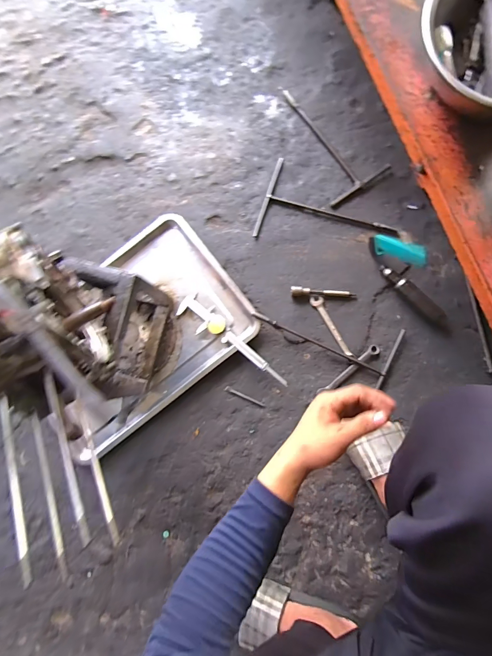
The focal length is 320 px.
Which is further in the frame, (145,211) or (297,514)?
(145,211)

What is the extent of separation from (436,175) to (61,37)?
3.299ft

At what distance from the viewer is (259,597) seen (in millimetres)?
568

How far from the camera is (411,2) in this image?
0.57 meters

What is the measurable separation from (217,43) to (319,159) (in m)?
0.40

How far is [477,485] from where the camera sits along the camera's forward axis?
0.22 metres

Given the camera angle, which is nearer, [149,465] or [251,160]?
[149,465]

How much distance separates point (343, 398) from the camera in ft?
1.27

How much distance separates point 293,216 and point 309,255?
9.8cm

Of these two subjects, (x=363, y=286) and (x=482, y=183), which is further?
(x=363, y=286)

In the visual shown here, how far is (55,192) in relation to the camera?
0.78 m

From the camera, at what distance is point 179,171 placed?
0.75 metres

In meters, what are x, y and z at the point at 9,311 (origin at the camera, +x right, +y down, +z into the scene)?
(-0.193, -0.014, 0.258)

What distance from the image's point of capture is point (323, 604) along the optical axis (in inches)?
23.37

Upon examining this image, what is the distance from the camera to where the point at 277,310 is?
678mm

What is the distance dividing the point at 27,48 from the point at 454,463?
1.28m

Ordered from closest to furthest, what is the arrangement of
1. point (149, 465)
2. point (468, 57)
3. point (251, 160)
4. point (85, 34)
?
1. point (468, 57)
2. point (149, 465)
3. point (251, 160)
4. point (85, 34)

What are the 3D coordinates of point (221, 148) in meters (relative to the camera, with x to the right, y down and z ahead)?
(-0.057, -0.421, 0.747)

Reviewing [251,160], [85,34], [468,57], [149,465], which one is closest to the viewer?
[468,57]

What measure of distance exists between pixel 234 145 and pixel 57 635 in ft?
3.66

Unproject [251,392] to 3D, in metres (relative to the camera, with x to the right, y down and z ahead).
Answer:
(0.012, 0.138, 0.673)

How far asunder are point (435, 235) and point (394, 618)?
65.6 cm

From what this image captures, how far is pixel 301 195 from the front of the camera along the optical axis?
712 millimetres
